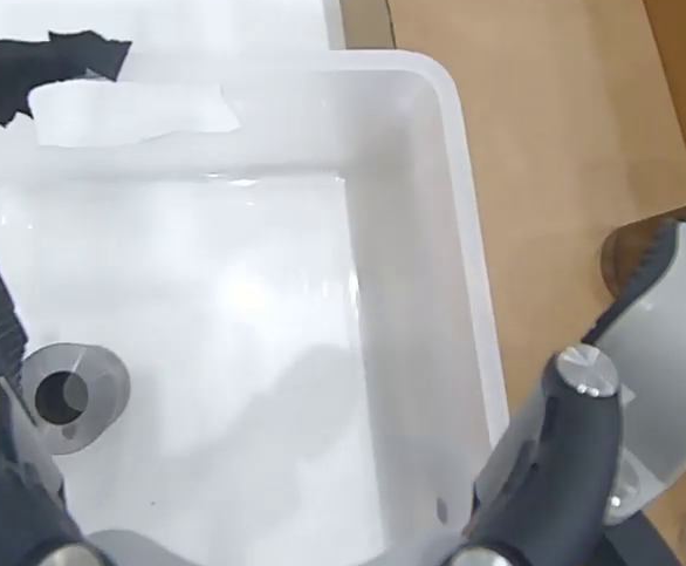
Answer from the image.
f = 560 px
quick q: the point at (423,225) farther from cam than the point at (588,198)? no
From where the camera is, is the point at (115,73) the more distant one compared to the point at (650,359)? yes
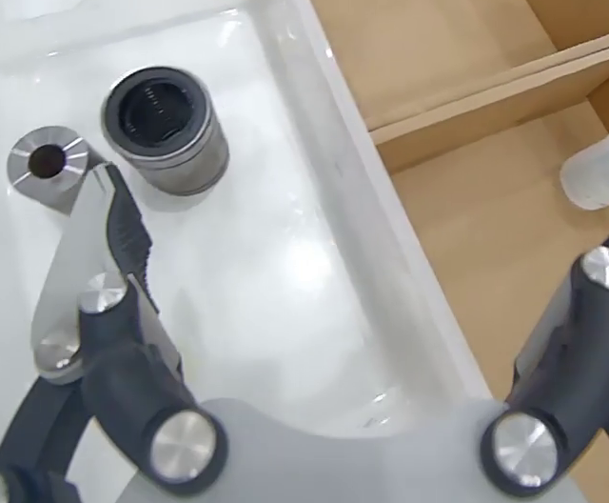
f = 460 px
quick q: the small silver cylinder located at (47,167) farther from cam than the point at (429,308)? yes
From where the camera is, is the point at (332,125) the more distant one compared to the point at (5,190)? no
